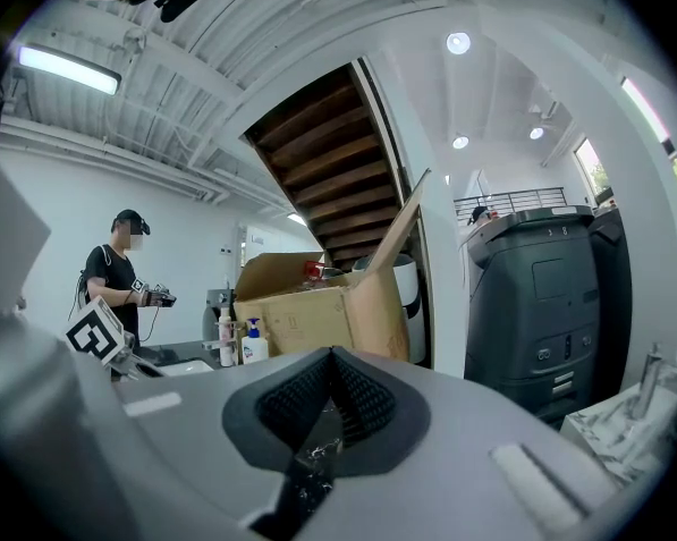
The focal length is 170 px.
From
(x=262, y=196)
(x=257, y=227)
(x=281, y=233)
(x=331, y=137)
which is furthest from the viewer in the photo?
(x=281, y=233)

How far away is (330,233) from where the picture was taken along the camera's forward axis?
7.639 feet

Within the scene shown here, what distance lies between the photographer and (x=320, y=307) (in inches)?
14.64

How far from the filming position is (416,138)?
0.534 meters

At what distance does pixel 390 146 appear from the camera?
1.500 meters

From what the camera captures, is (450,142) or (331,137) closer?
(331,137)

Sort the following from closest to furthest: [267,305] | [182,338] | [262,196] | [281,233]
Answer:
[267,305], [182,338], [262,196], [281,233]

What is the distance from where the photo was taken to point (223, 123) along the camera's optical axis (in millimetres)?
1085

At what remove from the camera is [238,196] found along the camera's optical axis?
2647mm

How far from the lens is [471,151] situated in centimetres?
311.6

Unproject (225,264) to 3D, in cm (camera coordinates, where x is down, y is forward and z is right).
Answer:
(-8.5, 243.9, -180.9)

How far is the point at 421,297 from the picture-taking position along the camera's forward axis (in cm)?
127.3

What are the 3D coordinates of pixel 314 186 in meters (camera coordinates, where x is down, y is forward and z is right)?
(-0.991, 1.891, -0.278)

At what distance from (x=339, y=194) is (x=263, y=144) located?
102.1cm

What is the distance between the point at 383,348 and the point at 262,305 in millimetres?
368

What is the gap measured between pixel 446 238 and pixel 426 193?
6.65 inches

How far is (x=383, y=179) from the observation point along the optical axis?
1639 millimetres

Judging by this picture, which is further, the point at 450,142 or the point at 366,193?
the point at 450,142

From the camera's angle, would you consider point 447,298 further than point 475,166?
No

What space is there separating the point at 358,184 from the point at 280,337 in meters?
1.734

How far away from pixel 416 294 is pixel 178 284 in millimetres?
2838

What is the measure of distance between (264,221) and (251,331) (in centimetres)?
312.4

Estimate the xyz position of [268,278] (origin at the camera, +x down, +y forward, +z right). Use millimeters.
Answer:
(35, 703, -301)
